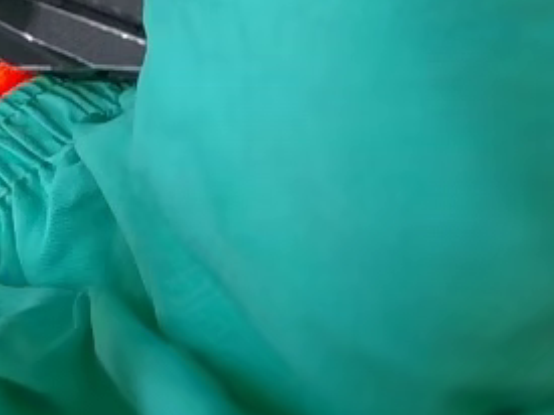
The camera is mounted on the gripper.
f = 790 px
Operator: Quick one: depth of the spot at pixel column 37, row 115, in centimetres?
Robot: Approximately 13.5 cm.
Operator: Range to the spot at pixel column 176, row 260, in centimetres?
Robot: Around 9.3 cm.
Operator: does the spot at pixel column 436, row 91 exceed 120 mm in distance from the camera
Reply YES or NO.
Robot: NO.
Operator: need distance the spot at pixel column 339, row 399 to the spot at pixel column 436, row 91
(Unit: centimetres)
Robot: roughly 3.0 cm
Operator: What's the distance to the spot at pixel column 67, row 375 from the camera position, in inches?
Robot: It's roughly 4.0 in from the lens.
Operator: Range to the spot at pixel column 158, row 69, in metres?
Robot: It's roughly 0.086 m from the lens.
